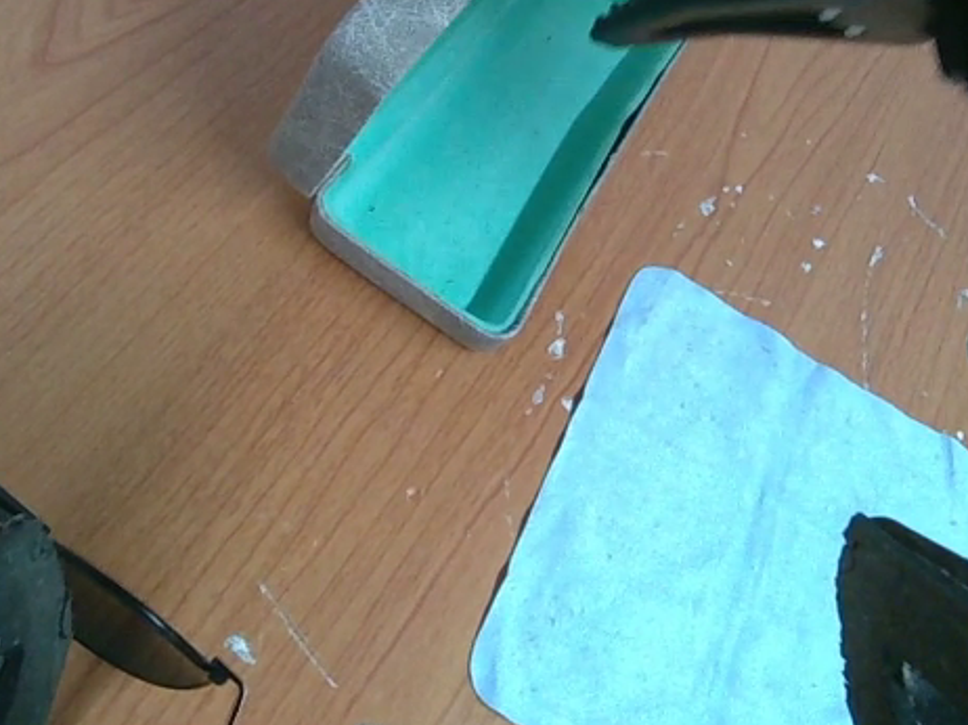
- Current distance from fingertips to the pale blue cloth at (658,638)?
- 146 mm.
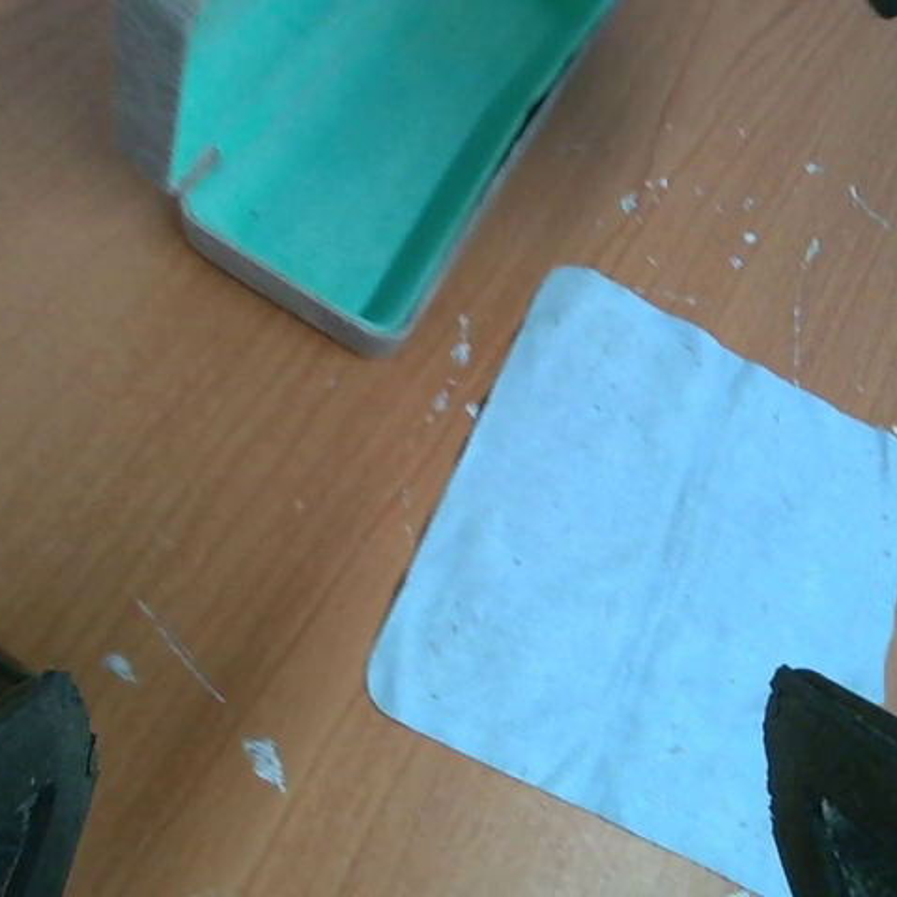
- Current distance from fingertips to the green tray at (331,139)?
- 174 mm.
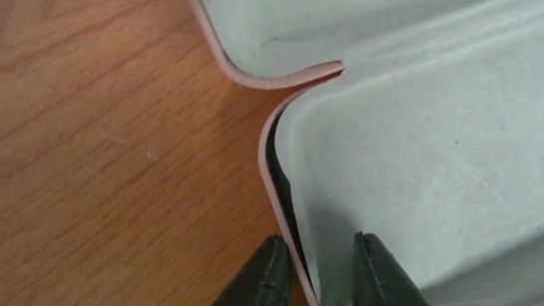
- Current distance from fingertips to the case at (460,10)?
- 76 mm.
